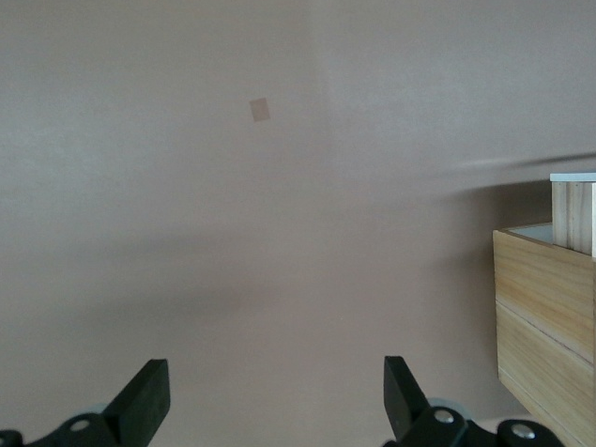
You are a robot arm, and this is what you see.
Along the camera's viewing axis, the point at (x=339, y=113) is 20.5 inches out.
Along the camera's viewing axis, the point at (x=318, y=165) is 21.0 inches out.
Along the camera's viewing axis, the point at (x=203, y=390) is 23.6 inches out.
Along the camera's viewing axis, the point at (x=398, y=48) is 19.9 inches out.
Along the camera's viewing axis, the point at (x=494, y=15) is 19.6 inches out.
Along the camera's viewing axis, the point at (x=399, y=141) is 20.8 inches out.
